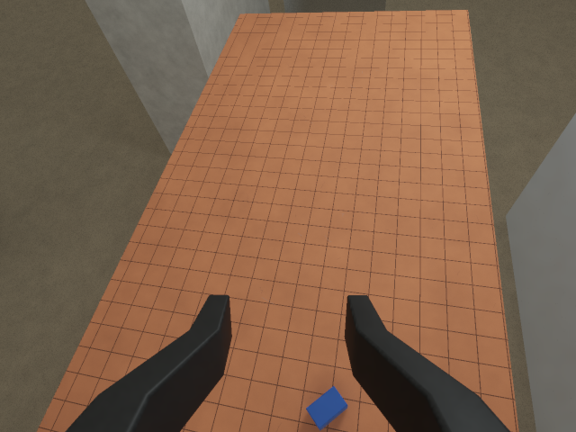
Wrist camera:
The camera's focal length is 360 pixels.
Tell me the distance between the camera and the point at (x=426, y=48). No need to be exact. ~70 cm.
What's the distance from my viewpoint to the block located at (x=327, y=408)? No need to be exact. ~36 cm.
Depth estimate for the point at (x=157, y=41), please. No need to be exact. ~116 cm.
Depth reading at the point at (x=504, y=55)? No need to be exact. ~179 cm.
